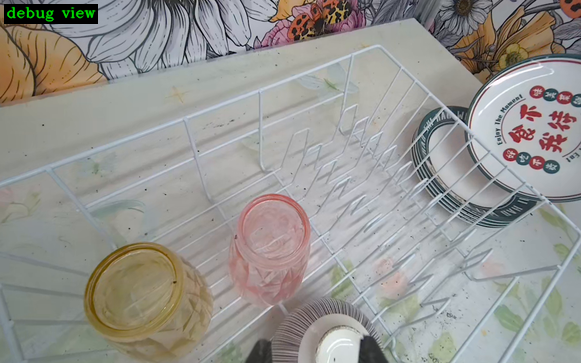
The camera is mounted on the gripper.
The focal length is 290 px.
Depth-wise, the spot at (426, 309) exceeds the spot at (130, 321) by 139mm.
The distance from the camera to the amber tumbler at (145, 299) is 206mm.
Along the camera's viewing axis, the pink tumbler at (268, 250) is 234mm out.
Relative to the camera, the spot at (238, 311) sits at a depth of 314mm.
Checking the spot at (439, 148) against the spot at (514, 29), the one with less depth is the spot at (439, 148).
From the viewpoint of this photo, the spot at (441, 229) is 394mm away.
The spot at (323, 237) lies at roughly 368mm from the camera.
